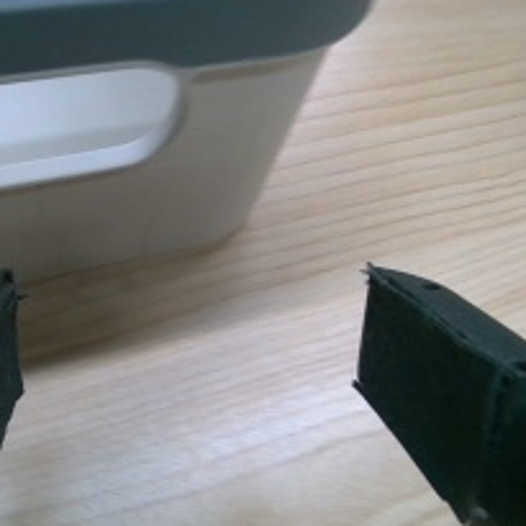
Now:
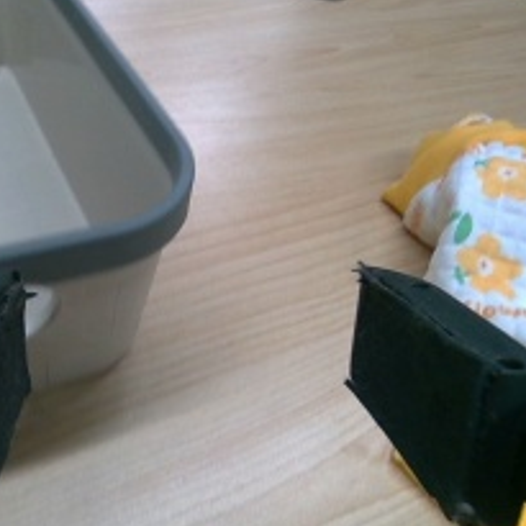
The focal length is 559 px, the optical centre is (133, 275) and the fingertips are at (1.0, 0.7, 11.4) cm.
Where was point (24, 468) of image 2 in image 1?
[113, 354]
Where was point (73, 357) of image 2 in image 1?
[180, 218]
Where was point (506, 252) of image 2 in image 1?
out of view
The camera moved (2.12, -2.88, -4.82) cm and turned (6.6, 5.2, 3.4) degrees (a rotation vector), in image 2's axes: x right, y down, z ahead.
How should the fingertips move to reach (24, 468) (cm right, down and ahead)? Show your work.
In image 1: (113, 354)
Lens distortion: small
Corrected for the turn = (113, 354) rotated by (-6.6, -5.2, -3.4) degrees = (68, 425)
Shift in x = 68 - 24 = 44 px
Pixels from centre = 68 - 133 = -65 px
Depth = (focal length × move right - pixels from centre × move ahead) / shift = (559 × 2.12 - (-65) × (-4.82)) / 44 = (1185.08 - 313.3) / 44 = 871.78 / 44 = 19.8 cm
Right of the camera = (x - centre x) × depth / focal length = (24 - 133) × 19.8 / 559 = -3.9 cm
Down from the camera = (y - centre y) × depth / focal length = (468 - 275) × 19.8 / 559 = 6.8 cm
From the fingertips = (right, down, depth) - fingertips = (-3.9, 6.8, 19.8) - (1.0, 0.7, 11.4) = (-4.9, 6.1, 8.4) cm
Between the fingers? no
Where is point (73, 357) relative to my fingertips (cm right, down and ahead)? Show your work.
In image 1: (180, 218)
Lens distortion: small
Corrected for the turn = (180, 218) rotated by (-6.6, -5.2, -3.4) degrees = (127, 282)
Shift in y = 282 - 357 = -75 px
Pixels from centre = 282 - 275 = 7 px
Depth = (focal length × move down - pixels from centre × move ahead) / shift = (559 × (-2.88) - 7 × (-4.82)) / (-75) = (-1609.92 - (-33.74)) / (-75) = -1576.18 / (-75) = 21.0 cm
Right of the camera = (x - centre x) × depth / focal length = (73 - 133) × 21.0 / 559 = -2.3 cm
Down from the camera = (y - centre y) × depth / focal length = (357 - 275) × 21.0 / 559 = 3.1 cm
From the fingertips = (right, down, depth) - fingertips = (-2.3, 3.1, 21.0) - (1.0, 0.7, 11.4) = (-3.3, 2.4, 9.6) cm
Between the fingers? no
